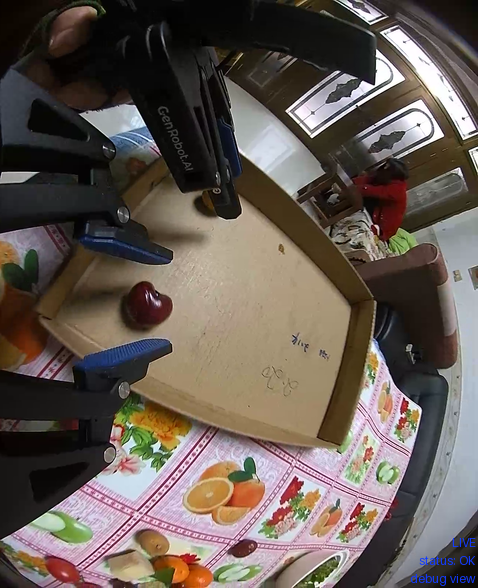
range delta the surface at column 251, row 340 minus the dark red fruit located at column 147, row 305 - 6.1 cm
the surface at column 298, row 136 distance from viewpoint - 227.2 cm
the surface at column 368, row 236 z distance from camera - 147.4 cm
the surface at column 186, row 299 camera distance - 17.0 cm
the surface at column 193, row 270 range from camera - 17.8 cm
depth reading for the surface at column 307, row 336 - 23.3 cm
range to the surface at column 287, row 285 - 23.0 cm
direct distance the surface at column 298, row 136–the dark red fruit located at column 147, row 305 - 318.3 cm
